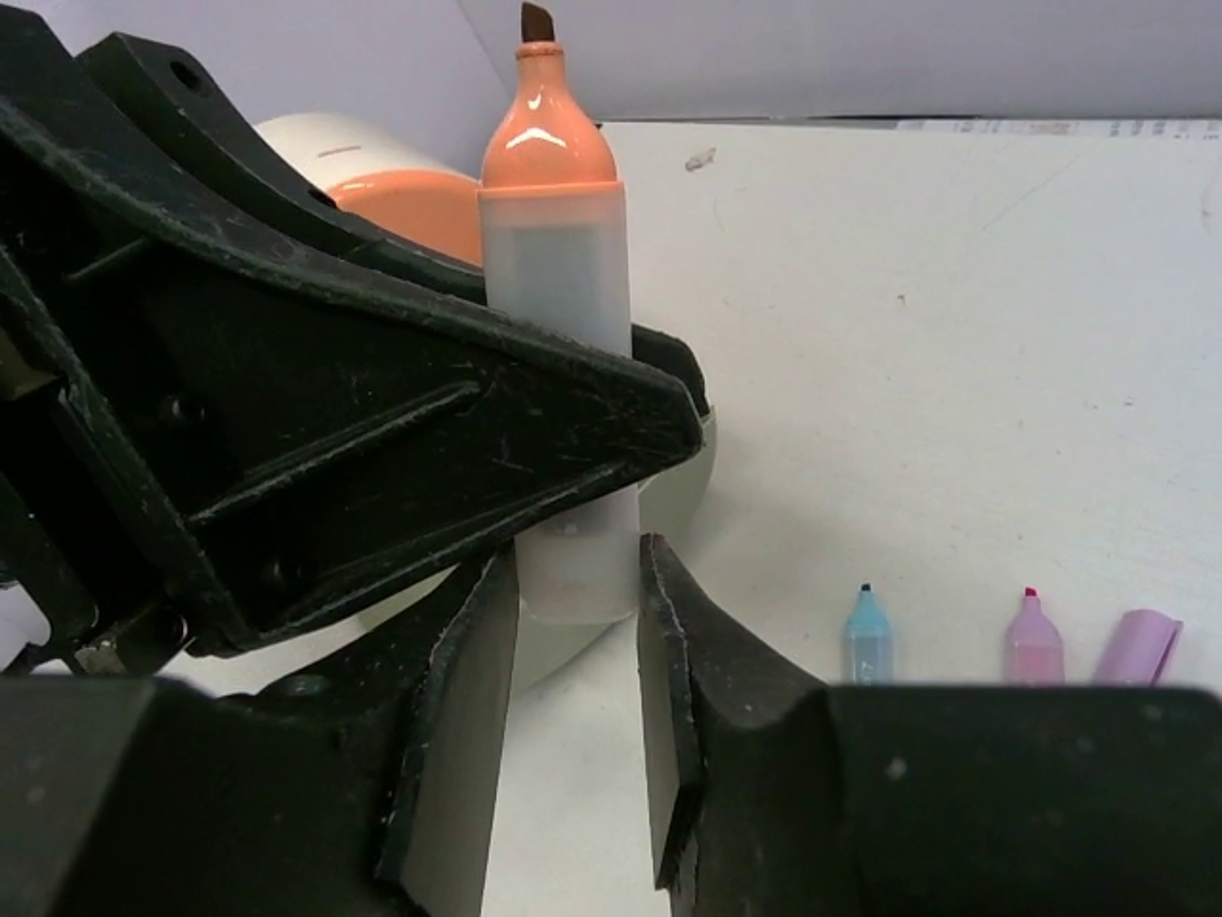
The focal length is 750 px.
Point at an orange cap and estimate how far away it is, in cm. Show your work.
Pixel: (545, 144)
Endpoints: (539, 43), (550, 184)
Span in pixels = sqrt((550 - 539)^2 + (184 - 43)^2) = 141 px
Physical span ≈ 2.0 cm
Distance = focal length * physical span / span in pixels = 750 * 2.0 / 141 = 10.6 cm
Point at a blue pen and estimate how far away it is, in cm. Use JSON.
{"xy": [867, 629], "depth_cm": 37.6}
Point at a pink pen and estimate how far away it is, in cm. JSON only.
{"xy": [1033, 639], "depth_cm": 34.2}
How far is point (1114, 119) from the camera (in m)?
0.528
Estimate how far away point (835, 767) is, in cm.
3.5
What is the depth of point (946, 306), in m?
0.478
